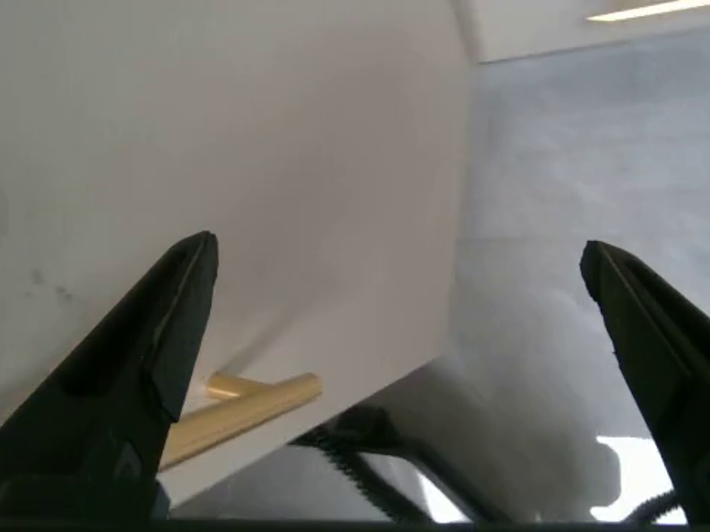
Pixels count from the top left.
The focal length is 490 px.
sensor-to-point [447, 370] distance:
74.0 centimetres
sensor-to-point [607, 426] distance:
66.4 centimetres
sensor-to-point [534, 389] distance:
69.9 centimetres
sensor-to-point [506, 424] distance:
71.2 centimetres
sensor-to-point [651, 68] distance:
65.9 centimetres
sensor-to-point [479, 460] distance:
72.6 centimetres
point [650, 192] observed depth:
64.8 centimetres
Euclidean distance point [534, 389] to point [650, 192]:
31.9 centimetres
